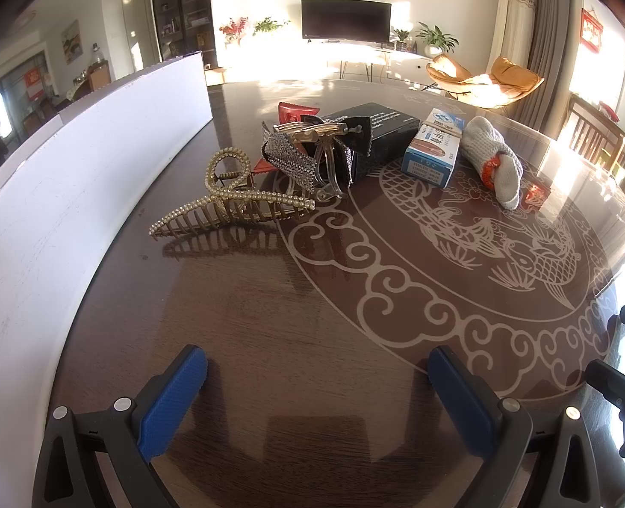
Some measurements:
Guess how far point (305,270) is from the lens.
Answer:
around 14.4 centimeters
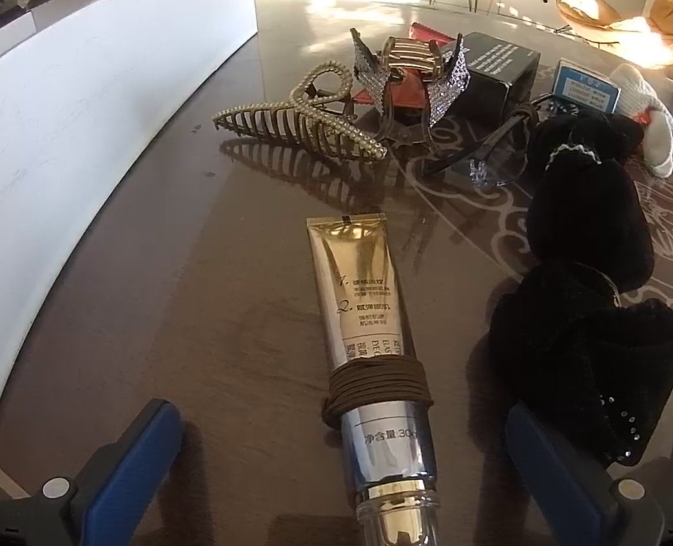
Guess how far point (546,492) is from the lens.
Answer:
around 7.8 centimeters
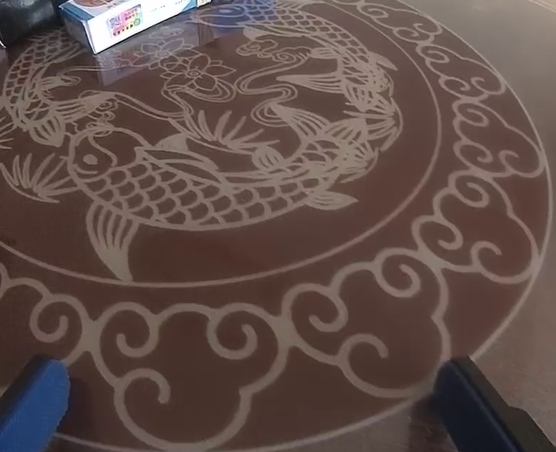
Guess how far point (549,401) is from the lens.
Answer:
around 11.0 centimeters
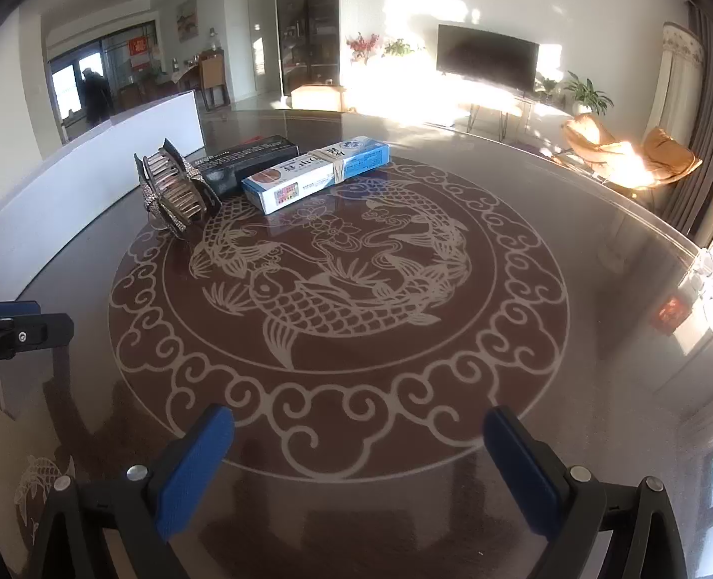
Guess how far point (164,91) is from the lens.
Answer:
around 315.1 centimeters
